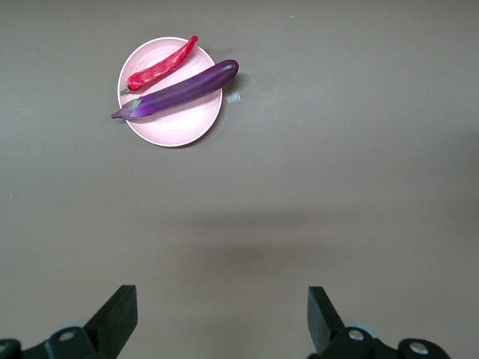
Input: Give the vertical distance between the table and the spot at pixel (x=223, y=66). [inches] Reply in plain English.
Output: Its height is 1.9 inches.
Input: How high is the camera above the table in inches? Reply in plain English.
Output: The camera is at 22.1 inches.
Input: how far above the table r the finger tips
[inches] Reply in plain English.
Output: I'd estimate 16.1 inches.
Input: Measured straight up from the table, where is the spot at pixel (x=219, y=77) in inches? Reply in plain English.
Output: It's 1.8 inches up.
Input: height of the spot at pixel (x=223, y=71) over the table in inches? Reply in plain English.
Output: Its height is 1.9 inches.
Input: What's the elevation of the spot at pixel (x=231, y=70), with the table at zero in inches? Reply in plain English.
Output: Its height is 1.9 inches.
